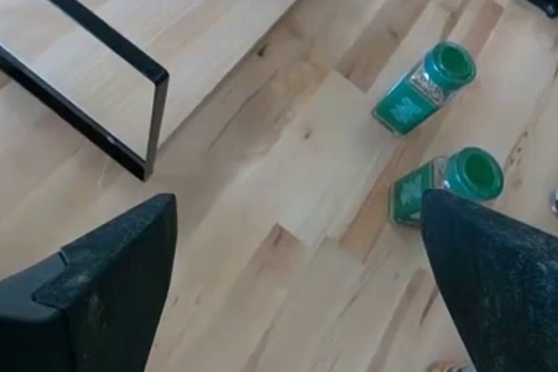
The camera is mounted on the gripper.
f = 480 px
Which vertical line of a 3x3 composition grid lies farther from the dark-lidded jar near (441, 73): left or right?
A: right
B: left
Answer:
B
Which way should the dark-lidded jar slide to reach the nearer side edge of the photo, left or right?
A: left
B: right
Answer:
B
